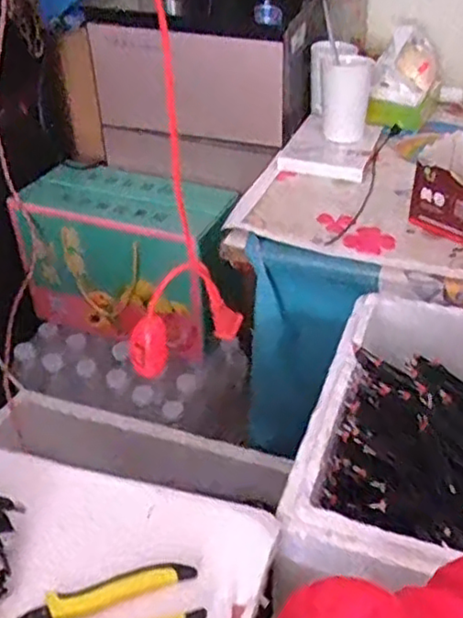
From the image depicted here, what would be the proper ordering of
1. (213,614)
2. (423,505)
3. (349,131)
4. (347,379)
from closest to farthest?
(213,614) < (423,505) < (347,379) < (349,131)

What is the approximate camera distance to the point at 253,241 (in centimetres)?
81.6

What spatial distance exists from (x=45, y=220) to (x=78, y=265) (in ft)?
0.28

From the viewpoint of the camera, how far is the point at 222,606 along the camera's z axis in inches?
19.19

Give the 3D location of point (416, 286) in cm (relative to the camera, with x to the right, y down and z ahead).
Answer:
(21.3, -2.6, 75.7)

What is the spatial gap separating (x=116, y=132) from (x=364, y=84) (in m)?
0.40

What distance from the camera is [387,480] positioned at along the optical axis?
61.2cm

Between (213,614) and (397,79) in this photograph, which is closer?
(213,614)

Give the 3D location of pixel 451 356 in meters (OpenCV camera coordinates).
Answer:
(0.264, 0.057, 0.790)

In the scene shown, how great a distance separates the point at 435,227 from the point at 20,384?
666mm

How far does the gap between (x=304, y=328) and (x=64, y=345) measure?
19.01 inches

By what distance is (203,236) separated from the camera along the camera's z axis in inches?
41.23

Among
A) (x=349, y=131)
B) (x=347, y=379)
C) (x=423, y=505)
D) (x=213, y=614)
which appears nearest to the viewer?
(x=213, y=614)

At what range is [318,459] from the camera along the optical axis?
2.006 feet

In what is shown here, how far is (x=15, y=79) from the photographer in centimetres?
101.6

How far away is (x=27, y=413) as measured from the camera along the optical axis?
103.3cm

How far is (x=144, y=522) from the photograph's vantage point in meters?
0.54

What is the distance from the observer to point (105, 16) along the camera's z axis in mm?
957

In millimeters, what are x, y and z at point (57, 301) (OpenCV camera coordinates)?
(-281, -15, 1136)

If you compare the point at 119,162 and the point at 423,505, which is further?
the point at 119,162

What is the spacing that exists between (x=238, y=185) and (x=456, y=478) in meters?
0.63

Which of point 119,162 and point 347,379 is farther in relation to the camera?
point 119,162

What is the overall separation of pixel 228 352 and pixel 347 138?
40.8cm
